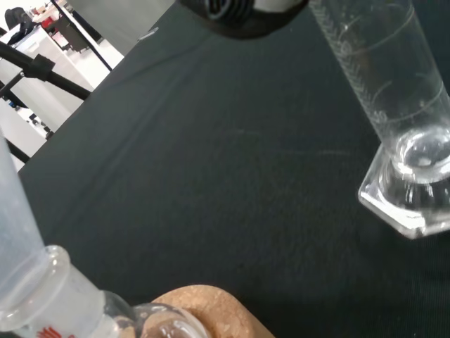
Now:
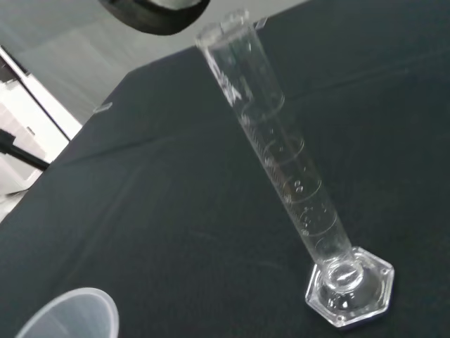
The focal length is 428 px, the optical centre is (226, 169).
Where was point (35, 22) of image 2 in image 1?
out of view
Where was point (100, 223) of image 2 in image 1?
[127, 137]
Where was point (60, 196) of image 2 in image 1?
[95, 118]
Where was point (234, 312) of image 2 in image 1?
[266, 214]
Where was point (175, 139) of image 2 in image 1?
[217, 44]
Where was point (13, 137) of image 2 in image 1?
[52, 63]
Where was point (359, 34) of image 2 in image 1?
out of view
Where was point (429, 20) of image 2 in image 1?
out of view
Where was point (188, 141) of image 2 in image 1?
[230, 43]
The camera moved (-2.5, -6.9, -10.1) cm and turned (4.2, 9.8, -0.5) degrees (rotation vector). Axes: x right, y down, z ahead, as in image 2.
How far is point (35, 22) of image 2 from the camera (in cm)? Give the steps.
In image 1: out of view, so can't triangulate
Estimated depth ≈ 191.1 cm
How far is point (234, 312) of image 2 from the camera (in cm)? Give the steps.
In image 1: (266, 214)
Lens distortion: small
With the camera's turn undone = (266, 214) rotated by (-4.2, -9.8, 0.5) degrees = (192, 246)
Shift in y = 246 − 312 = -66 px
Pixels from centre = 246 − 169 = 77 px
Depth = (focal length × move down − pixels from centre × move ahead) ÷ shift = (428 × (-6.9) − 77 × (-10.1)) ÷ (-66) = (-2953.2 − (-777.7)) ÷ (-66) = -2175.5 ÷ (-66) = 33.0 cm
